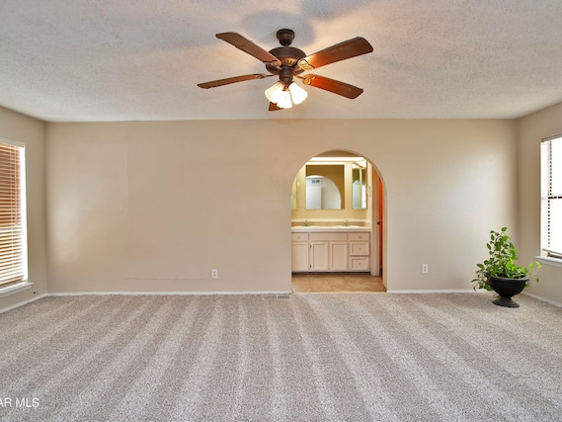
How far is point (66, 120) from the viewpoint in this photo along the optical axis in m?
3.93

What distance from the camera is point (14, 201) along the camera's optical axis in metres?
3.62

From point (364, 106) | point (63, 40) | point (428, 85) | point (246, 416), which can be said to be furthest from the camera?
point (364, 106)

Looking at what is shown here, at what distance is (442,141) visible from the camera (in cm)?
395

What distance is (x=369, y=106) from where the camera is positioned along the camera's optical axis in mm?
3442

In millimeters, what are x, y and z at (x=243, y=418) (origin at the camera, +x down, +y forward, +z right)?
(1172, 1669, -211)

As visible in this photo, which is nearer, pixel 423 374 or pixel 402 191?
pixel 423 374

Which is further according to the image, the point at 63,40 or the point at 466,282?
the point at 466,282

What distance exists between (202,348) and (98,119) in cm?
326

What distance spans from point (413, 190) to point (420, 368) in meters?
2.46

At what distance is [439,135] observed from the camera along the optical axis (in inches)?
156

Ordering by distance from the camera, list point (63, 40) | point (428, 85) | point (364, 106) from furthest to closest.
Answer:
point (364, 106) → point (428, 85) → point (63, 40)

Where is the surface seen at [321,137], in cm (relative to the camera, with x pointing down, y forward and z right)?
(-98, 396, 55)

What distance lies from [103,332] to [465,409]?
2.97m

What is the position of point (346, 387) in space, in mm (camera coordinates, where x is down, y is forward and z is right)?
(1159, 1924, 429)

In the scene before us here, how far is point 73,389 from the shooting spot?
194 centimetres

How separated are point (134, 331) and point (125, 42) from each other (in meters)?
2.45

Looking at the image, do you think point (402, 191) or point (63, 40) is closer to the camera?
point (63, 40)

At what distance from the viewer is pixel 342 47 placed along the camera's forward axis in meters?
1.60

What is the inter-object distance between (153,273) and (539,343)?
4.23 m

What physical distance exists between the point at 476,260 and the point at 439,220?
0.74 metres

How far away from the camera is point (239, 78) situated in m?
2.01

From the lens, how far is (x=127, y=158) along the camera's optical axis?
13.2 feet
